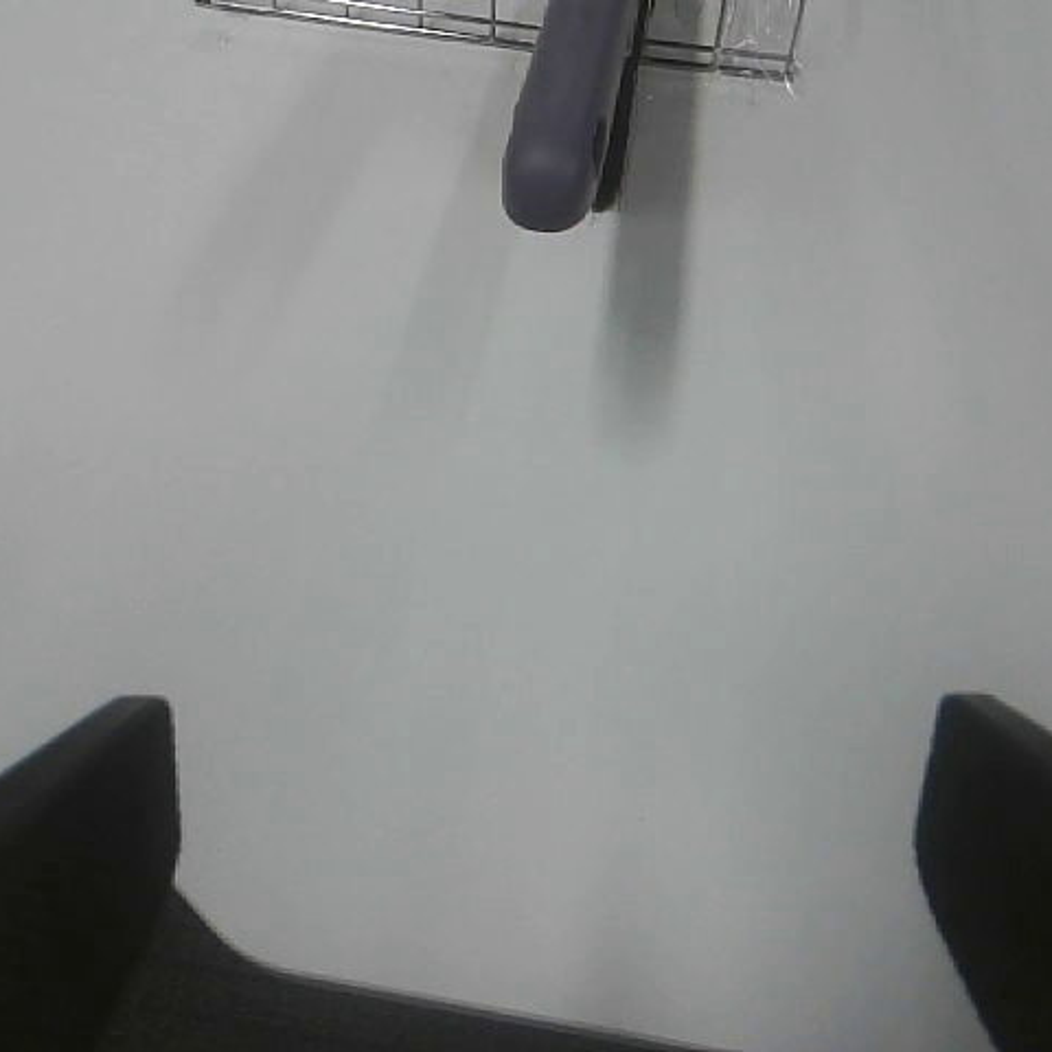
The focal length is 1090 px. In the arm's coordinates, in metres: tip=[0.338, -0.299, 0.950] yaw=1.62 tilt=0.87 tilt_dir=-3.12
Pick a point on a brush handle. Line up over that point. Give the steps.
Brush handle: at (562, 112)
Where the gripper would land: (504, 974)
Gap right in the picture ≈ 0.011 m
Gap up in the picture ≈ 0.215 m
Picture right, in the arm's axes = (cos(yaw), sin(yaw)) = (cos(1.62), sin(1.62)) = (-0.049, 0.999)
Picture up, in the arm's axes = (-sin(yaw), cos(yaw)) = (-0.999, -0.049)
Move = gap right × picture right + gap up × picture up = 0.011 × (-0.049, 0.999) + 0.215 × (-0.999, -0.049) = (-0.215, 0.000) m
New position = tip + move = (0.338, -0.299) + (-0.215, 0.000) = (0.123, -0.299) m
Distance to move = √((-0.215)² + 0.000²) = 0.215 m
Lined up before moving (within 0.02 m)? 0.215 ≥ 0.02, so no
